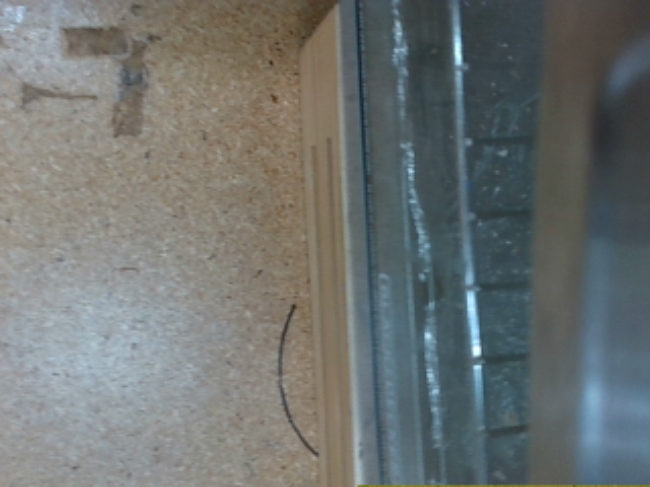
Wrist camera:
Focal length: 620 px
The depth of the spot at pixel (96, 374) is 259mm.
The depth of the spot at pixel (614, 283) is 241mm.
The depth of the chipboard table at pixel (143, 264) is 262mm.
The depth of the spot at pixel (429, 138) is 200mm.
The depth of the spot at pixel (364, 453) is 217mm.
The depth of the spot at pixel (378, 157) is 199mm.
